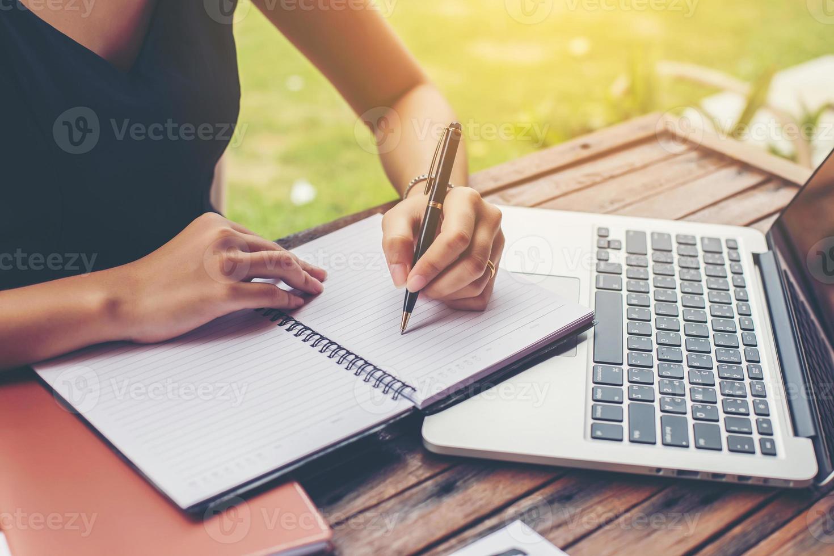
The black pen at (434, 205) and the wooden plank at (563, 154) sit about 11.3 inches from each other.
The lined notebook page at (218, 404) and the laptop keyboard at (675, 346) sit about 12.0 inches from each other.
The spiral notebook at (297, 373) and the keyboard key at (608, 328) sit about 8.6 inches from each other.
